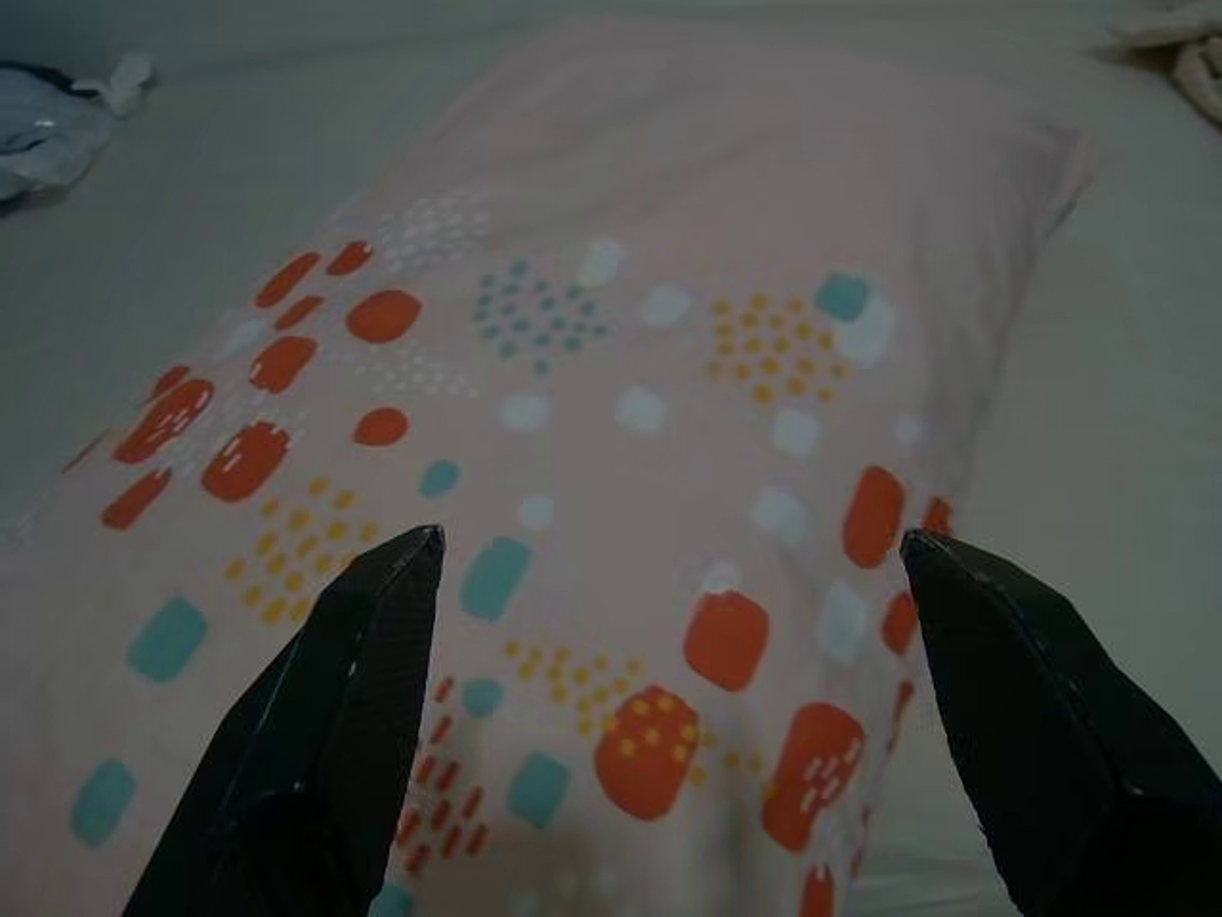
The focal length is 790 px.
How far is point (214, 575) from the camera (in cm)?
27.2
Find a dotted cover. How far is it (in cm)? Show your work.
Location: (650, 344)
Edges: (69, 467), (965, 467)
Size in pixels = 965 - 69 = 896 px
Physical size ≈ 37.8 cm
Depth = focal length × physical size / size in pixels = 790 × 37.8 / 896 = 33.3 cm
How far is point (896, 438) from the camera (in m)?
0.303
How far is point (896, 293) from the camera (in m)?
0.334
